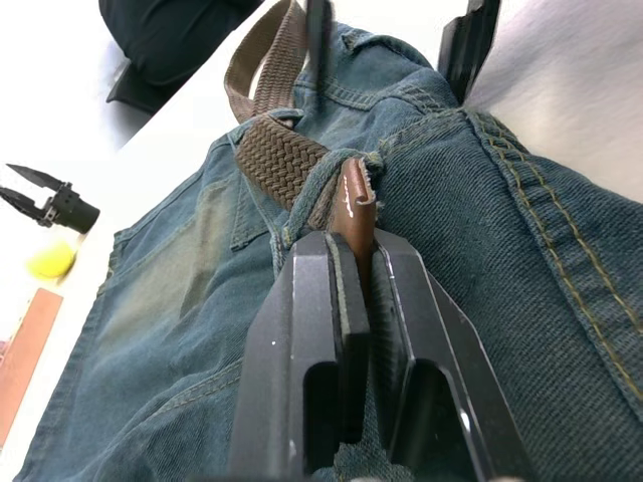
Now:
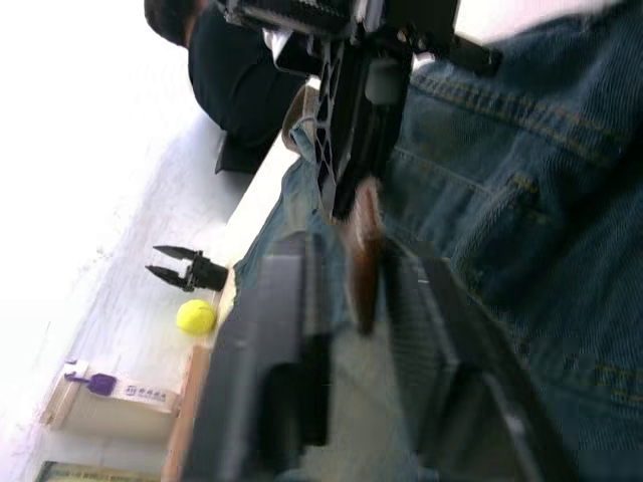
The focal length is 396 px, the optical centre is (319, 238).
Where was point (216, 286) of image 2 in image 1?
[81, 227]
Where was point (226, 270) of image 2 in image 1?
[98, 211]
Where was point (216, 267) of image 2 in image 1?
[86, 205]
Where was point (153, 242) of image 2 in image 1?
[8, 160]
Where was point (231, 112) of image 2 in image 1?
[140, 39]
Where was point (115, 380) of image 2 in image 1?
out of view
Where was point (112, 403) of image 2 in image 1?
out of view
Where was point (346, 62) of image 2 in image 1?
out of view
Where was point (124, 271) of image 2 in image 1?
out of view
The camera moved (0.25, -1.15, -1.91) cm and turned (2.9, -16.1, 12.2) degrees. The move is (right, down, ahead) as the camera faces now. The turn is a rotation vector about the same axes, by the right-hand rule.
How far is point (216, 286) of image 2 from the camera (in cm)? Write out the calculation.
Match in image 1: (81, 227)
Lens distortion: small
Corrected for the turn = (81, 227) rotated by (-2.9, 16.1, -12.2) degrees = (217, 281)
Shift in y = 281 - 286 = -5 px, too small to triangulate
Depth ≈ 72.9 cm
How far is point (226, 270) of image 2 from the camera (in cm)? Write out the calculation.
Match in image 1: (98, 211)
Lens distortion: small
Corrected for the turn = (98, 211) rotated by (-2.9, 16.1, -12.2) degrees = (228, 264)
Shift in y = 264 - 270 = -6 px, too small to triangulate
Depth ≈ 74.6 cm
